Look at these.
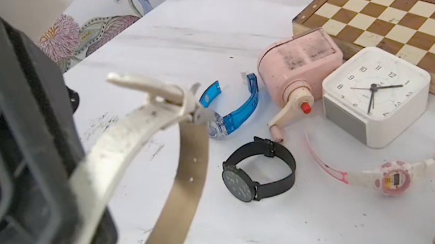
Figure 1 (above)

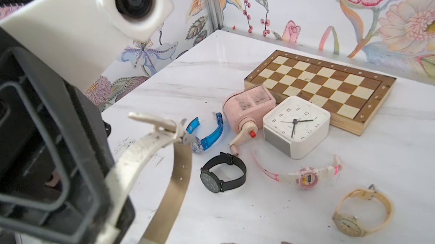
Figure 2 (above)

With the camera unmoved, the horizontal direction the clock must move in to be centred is left.
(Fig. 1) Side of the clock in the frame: right.
